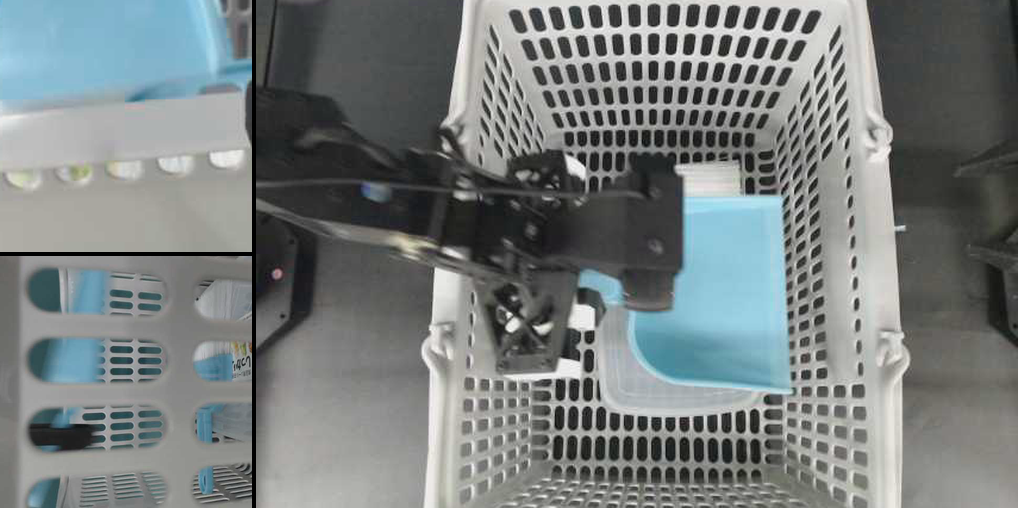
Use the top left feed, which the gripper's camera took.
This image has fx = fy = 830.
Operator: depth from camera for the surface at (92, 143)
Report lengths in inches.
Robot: approximately 8.6 in
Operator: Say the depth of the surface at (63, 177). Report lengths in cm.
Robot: approximately 24.6 cm
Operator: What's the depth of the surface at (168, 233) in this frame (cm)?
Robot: approximately 27.1 cm
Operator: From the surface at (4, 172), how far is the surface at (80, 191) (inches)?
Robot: approximately 1.5 in
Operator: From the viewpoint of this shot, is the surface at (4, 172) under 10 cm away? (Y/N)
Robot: N
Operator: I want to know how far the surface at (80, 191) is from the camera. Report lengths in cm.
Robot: approximately 25.1 cm
